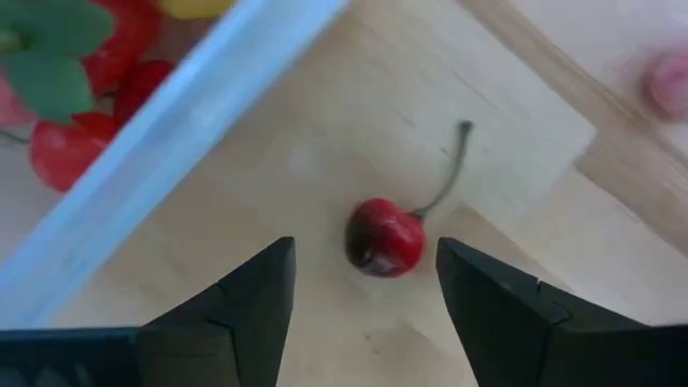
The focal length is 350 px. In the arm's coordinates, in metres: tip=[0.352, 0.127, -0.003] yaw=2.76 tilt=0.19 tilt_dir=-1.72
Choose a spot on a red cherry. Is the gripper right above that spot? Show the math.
Red cherry: at (384, 239)
Spot straight below the gripper: (376, 253)
Offset right in the image ≈ 0.002 m
Offset up in the image ≈ 0.009 m
Image right, in the arm's axes = (cos(yaw), sin(yaw)) = (cos(2.76), sin(2.76)) = (-0.928, 0.372)
Image up, in the arm's axes = (-sin(yaw), cos(yaw)) = (-0.372, -0.928)
Move = offset right × image right + offset up × image up = 0.002 × (-0.928, 0.372) + 0.009 × (-0.372, -0.928) = (-0.005, -0.008) m
New position = tip + move = (0.352, 0.127) + (-0.005, -0.008) = (0.347, 0.119) m
Distance to move = √((-0.005)² + (-0.008)²) = 0.009 m
Lined up (within 0.02 m)? 0.009 < 0.02, so yes
